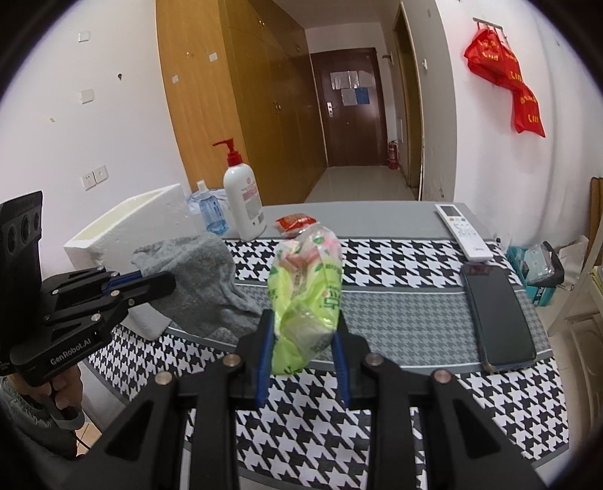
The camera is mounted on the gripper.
Q: What depth does the camera see the point at (419, 160) at? [meters] Number only.
A: 2.24
Q: Depth of the point at (295, 120) from the viewer? [meters] Number only.
A: 2.21
Q: What depth does the camera see the point at (410, 224) at? [meters] Number only.
A: 0.40
Q: Less than 3.9m from the camera: is that where the point at (276, 123) is?
A: Yes
Q: Q: distance between the point at (295, 120) and the point at (480, 205)? [meters] Number only.
A: 2.01
Q: Can you tell how much farther the camera is from the point at (480, 205) than from the point at (381, 336)? [meters] Number only.
A: 0.81
